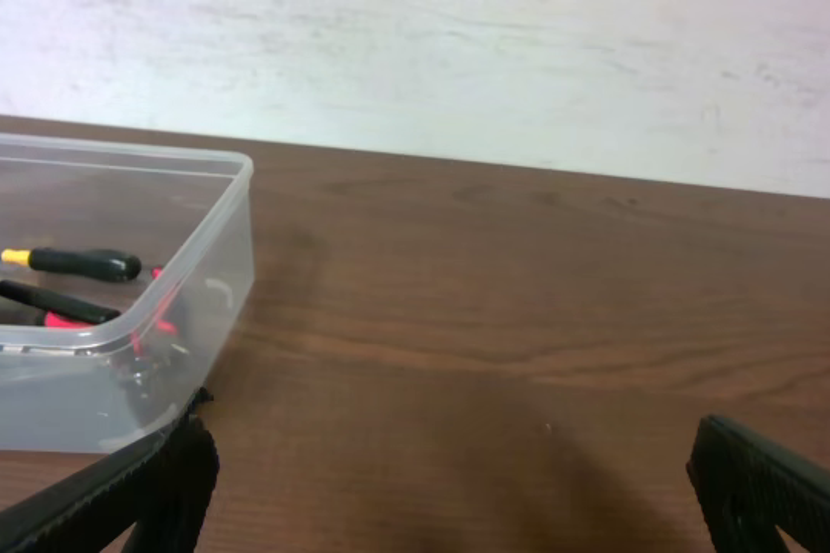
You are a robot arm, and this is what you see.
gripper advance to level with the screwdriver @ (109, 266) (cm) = 25.3
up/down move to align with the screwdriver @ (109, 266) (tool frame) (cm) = down: 7.2
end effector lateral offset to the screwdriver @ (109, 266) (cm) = left: 24.6
